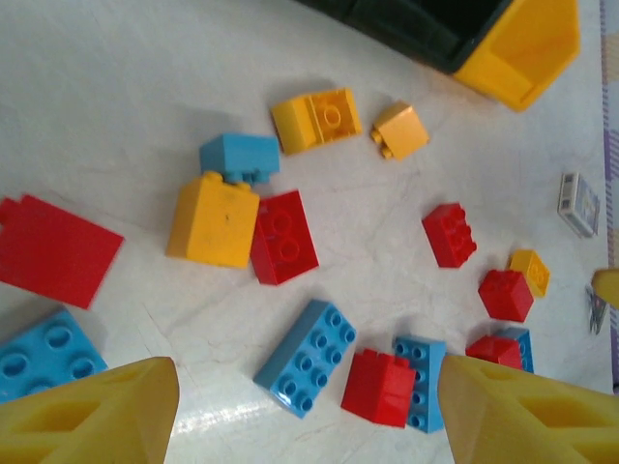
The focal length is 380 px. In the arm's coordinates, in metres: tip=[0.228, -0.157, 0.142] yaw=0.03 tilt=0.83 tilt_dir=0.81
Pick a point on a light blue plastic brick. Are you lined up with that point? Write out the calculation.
Light blue plastic brick: at (295, 374)
Going straight down, the gripper lands at: (153, 323)
Error right in the picture ≈ 0.073 m
Error up in the picture ≈ -0.033 m
Picture right, in the arm's axes = (cos(yaw), sin(yaw)) = (cos(0.03), sin(0.03)) = (1.000, 0.030)
Picture up, in the arm's axes = (-sin(yaw), cos(yaw)) = (-0.030, 1.000)
Move = error right · picture right + error up · picture up = 0.073 · (1.000, 0.030) + (-0.033) · (-0.030, 1.000) = (0.074, -0.031) m
Target = tip + move = (0.228, -0.157) + (0.074, -0.031) = (0.302, -0.188) m
Distance to move = √(0.074² + (-0.031)²) = 0.080 m
Lined up (within 0.02 m)? 0.080 ≥ 0.02, so no
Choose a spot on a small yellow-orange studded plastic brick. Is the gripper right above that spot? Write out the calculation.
Small yellow-orange studded plastic brick: at (400, 134)
Going straight down, the gripper lands at: (153, 323)
Error right in the picture ≈ 0.163 m
Error up in the picture ≈ 0.124 m
Picture right, in the arm's axes = (cos(yaw), sin(yaw)) = (cos(0.03), sin(0.03)) = (1.000, 0.030)
Picture up, in the arm's axes = (-sin(yaw), cos(yaw)) = (-0.030, 1.000)
Move = error right · picture right + error up · picture up = 0.163 · (1.000, 0.030) + 0.124 · (-0.030, 1.000) = (0.159, 0.129) m
Target = tip + move = (0.228, -0.157) + (0.159, 0.129) = (0.387, -0.028) m
Distance to move = √(0.159² + 0.129²) = 0.205 m
Lined up (within 0.02 m)? 0.205 ≥ 0.02, so no
